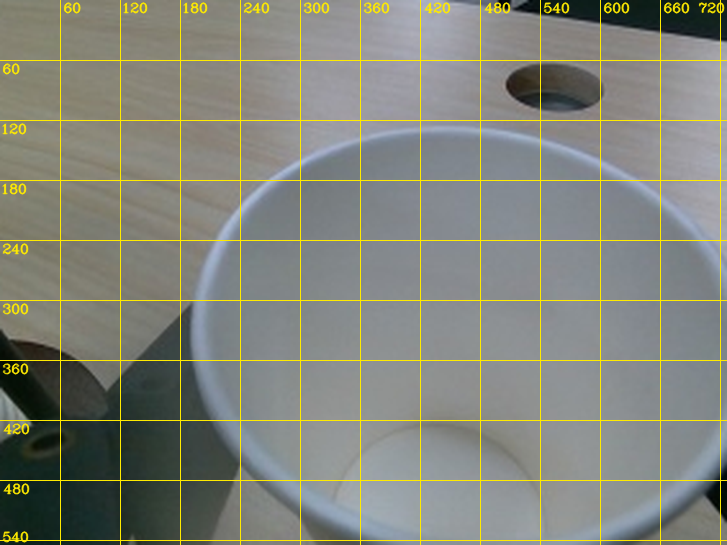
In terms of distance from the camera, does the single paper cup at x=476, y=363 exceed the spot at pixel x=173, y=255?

no

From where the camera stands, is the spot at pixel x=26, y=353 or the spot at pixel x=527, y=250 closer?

the spot at pixel x=527, y=250

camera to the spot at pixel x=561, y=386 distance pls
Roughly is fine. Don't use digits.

ten centimetres

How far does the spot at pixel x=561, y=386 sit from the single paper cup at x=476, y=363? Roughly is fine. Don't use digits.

two centimetres

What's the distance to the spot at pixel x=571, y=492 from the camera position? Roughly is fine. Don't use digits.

ten centimetres

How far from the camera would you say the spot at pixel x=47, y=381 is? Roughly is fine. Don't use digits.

seventeen centimetres

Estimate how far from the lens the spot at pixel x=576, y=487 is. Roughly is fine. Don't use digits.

ten centimetres

